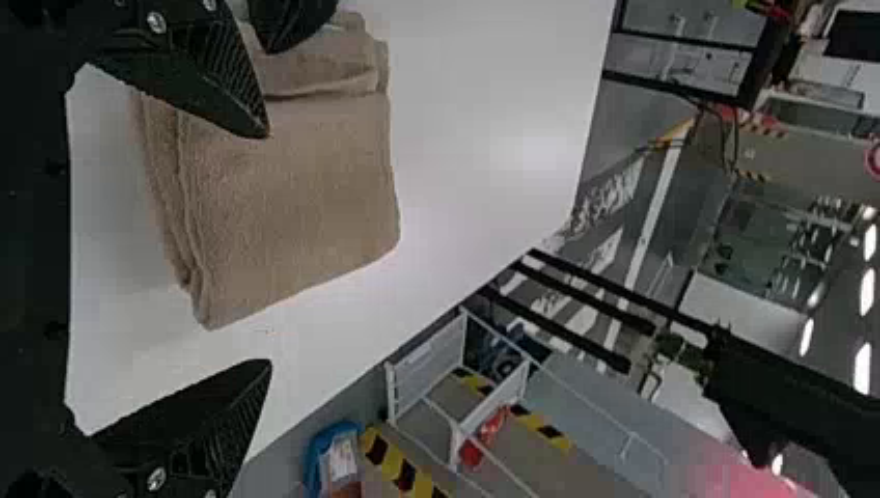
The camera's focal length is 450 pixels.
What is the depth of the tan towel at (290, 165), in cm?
32.6
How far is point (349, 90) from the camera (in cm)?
34.2
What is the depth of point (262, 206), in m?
0.31
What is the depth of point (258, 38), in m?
0.29
